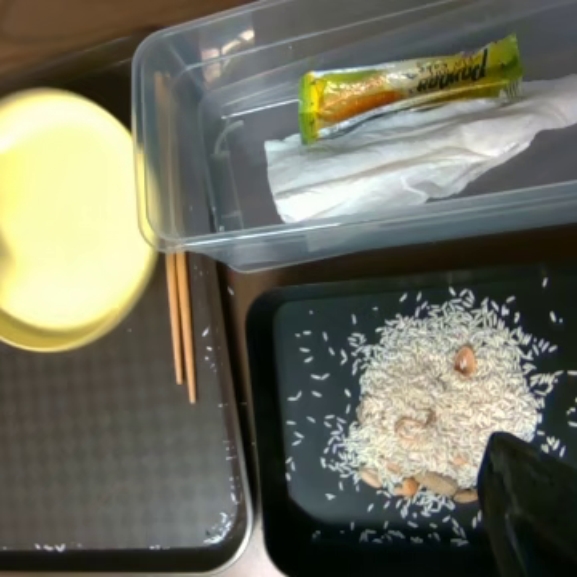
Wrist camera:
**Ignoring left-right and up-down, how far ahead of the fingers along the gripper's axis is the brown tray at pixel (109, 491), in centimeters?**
22.9 cm.

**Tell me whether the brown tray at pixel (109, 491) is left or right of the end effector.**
Left.

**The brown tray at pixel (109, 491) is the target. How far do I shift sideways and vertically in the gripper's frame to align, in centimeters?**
Left 8.5 cm, down 24.2 cm.

